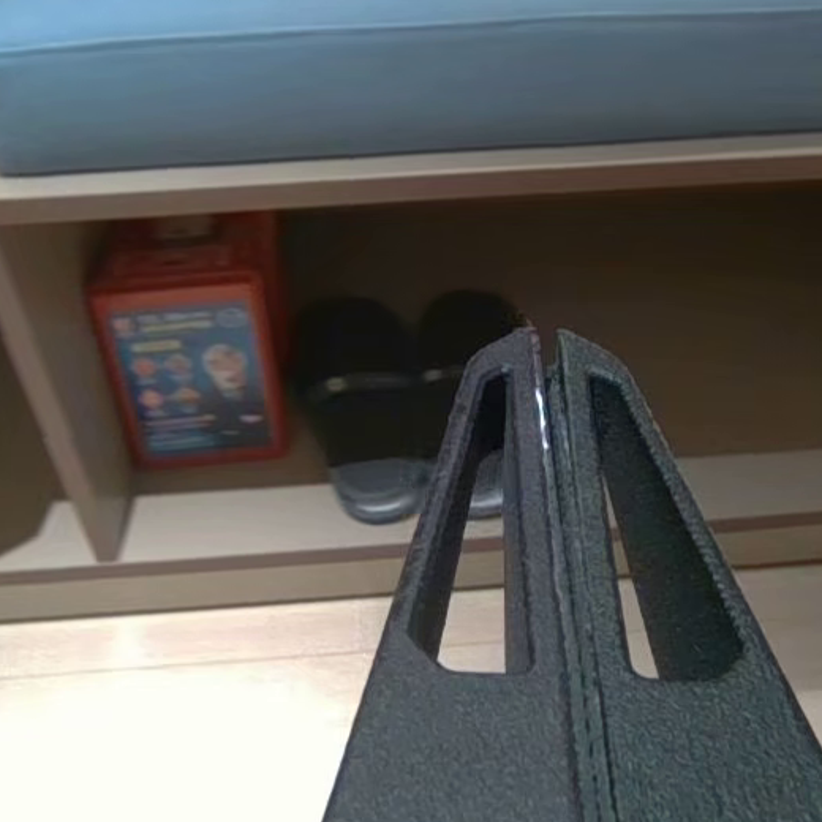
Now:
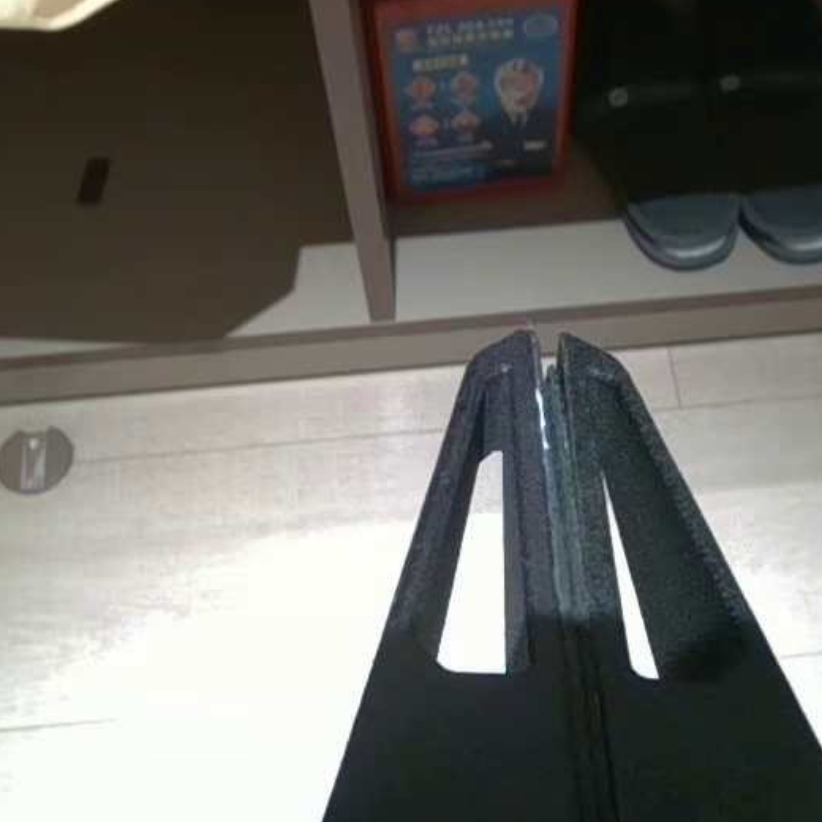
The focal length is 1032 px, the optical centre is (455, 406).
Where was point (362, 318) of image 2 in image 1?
[89, 558]
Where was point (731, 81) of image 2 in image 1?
[433, 374]
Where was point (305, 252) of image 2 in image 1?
[56, 505]
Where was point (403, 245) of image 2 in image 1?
[141, 501]
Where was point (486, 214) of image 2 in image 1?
[216, 476]
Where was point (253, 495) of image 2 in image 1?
out of view
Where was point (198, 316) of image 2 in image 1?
out of view
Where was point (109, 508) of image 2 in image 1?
out of view
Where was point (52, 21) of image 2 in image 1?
out of view
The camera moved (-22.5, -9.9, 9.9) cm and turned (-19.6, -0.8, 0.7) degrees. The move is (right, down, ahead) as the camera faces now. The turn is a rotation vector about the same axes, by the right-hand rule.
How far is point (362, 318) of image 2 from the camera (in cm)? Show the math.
Match in image 1: (89, 558)
Lens distortion: small
Corrected for the turn = (89, 558) rotated by (19.6, 0.8, -0.7) degrees = (102, 206)
Disparity in x = 102 - 362 = -260 px
Pixels from centre = 102 - 455 = -353 px
Depth = (focal length * move right - pixels from centre * move ahead) / disparity = (1032 * (-22.5) - (-353) * 9.9) / (-260) = (-23220 - (-3494.7)) / (-260) = -19725.3 / (-260) = 75.9 cm
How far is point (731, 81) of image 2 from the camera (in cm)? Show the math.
Match in image 1: (433, 374)
Lens distortion: small
Corrected for the turn = (433, 374) rotated by (19.6, 0.8, -0.7) degrees = (444, 2)
Disparity in x = 444 - 731 = -287 px
Pixels from centre = 444 - 455 = -11 px
Depth = (focal length * move right - pixels from centre * move ahead) / disparity = (1032 * (-22.5) - (-11) * 9.9) / (-287) = (-23220 - (-108.9)) / (-287) = -23111.1 / (-287) = 80.5 cm
